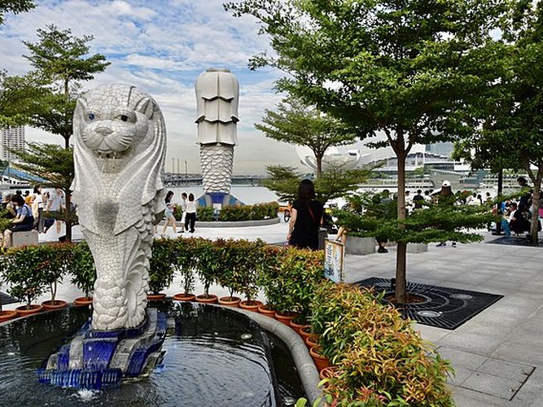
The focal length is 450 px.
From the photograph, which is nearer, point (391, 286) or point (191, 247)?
point (191, 247)

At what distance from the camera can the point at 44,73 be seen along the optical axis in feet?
32.4

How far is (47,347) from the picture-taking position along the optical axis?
14.4 feet

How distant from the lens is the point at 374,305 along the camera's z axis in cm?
348

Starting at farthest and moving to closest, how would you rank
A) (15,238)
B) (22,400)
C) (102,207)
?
(15,238), (102,207), (22,400)

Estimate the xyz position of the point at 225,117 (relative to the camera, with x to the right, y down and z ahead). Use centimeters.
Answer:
(-191, -359, 1858)

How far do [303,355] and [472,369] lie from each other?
154 cm

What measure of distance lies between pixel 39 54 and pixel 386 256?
9501 mm

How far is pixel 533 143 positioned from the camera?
1139cm

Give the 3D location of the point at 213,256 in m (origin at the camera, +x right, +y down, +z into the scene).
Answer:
(-0.77, 0.71, 5.90)

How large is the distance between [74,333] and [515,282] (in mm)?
7157

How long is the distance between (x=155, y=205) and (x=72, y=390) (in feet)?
6.02

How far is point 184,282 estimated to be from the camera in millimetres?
6501

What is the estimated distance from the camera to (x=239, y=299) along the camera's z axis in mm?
6007

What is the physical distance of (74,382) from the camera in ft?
11.5

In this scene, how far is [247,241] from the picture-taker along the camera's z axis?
603 centimetres

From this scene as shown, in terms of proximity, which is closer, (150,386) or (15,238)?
(150,386)

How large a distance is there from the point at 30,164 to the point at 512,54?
9.98 m

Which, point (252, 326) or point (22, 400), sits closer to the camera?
point (22, 400)

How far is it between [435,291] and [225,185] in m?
13.0

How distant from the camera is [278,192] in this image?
1382 centimetres

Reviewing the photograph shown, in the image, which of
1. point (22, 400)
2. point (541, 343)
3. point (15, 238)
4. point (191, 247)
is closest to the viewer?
point (22, 400)

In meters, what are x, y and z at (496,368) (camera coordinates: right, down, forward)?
(2.07, 1.52, 4.16)
